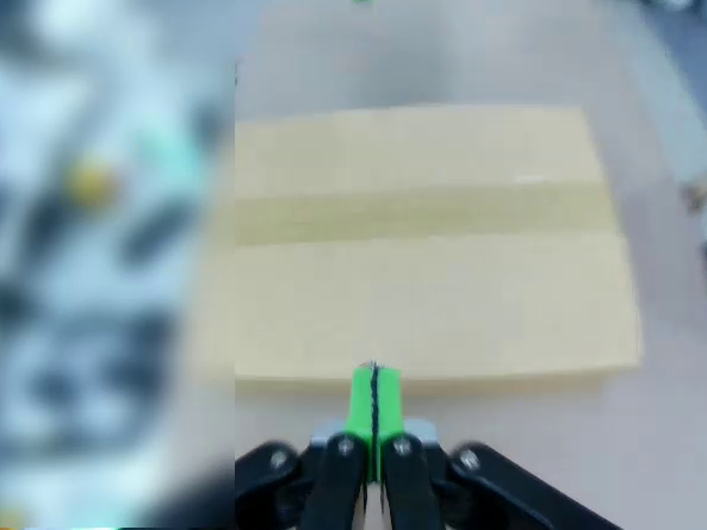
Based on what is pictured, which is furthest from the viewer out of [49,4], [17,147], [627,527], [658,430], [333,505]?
[17,147]

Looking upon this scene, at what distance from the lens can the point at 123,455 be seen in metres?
0.53

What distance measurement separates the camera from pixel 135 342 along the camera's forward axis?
593mm

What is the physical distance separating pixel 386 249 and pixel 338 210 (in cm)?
5.4

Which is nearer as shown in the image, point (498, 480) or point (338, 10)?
point (498, 480)

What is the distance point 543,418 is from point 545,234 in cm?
17.0

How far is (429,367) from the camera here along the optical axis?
281 mm

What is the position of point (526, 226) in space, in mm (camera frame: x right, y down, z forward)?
(131, -29, 310)

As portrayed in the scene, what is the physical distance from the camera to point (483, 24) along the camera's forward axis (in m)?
0.58

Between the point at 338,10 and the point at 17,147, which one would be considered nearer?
the point at 338,10

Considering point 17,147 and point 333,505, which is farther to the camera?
point 17,147

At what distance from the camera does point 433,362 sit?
0.28 metres

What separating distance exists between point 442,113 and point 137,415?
55.8 cm

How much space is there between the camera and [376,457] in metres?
0.10

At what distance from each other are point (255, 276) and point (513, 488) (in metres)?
0.27

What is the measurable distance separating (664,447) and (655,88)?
1978 millimetres

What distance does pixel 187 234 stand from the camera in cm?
67.9

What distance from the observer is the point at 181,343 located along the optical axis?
43.5cm

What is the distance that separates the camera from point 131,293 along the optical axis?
64.4 cm

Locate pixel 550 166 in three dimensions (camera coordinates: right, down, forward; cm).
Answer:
(16.5, -8.3, 33.2)

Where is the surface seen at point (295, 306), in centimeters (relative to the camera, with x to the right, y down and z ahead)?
(-4.3, 3.0, 31.4)

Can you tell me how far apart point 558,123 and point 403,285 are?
0.698ft

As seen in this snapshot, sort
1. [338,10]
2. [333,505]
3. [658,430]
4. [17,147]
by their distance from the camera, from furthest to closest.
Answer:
[17,147]
[338,10]
[658,430]
[333,505]
